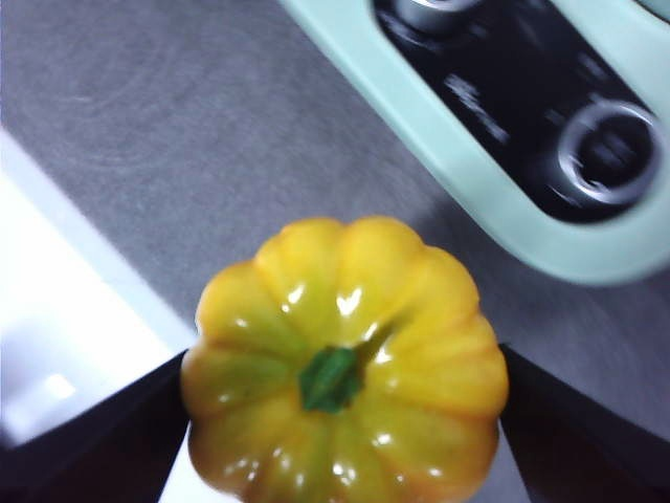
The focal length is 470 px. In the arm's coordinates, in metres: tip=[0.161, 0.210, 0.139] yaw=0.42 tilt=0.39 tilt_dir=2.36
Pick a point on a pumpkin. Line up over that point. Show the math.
Pumpkin: pixel (347, 356)
Going straight down, the gripper lands at: (346, 363)
Offset right in the image ≈ 0.004 m
Offset up in the image ≈ 0.009 m
Image right, in the arm's axes = (cos(yaw), sin(yaw)) = (cos(0.42), sin(0.42)) = (0.913, 0.408)
Image up, in the arm's axes = (-sin(yaw), cos(yaw)) = (-0.408, 0.913)
Move = offset right × image right + offset up × image up = 0.004 × (0.913, 0.408) + 0.009 × (-0.408, 0.913) = (0.000, 0.010) m
New position = tip + move = (0.161, 0.210) + (0.000, 0.010) = (0.161, 0.220) m
Distance to move = √(0.000² + 0.010²) = 0.010 m
Lined up already (within 0.02 m)? 0.010 < 0.02, so yes
